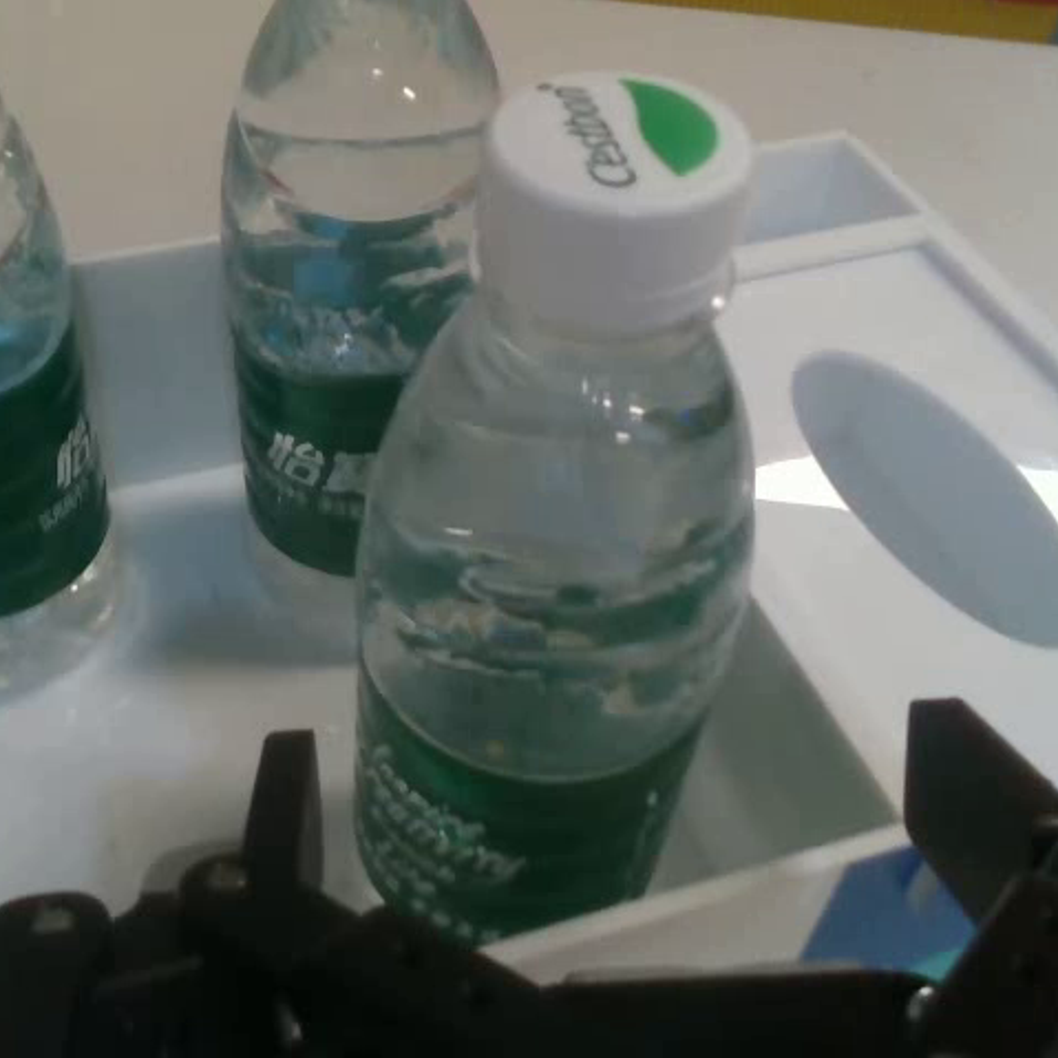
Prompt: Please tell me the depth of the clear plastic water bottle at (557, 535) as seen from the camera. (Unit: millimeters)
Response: 177 millimeters.

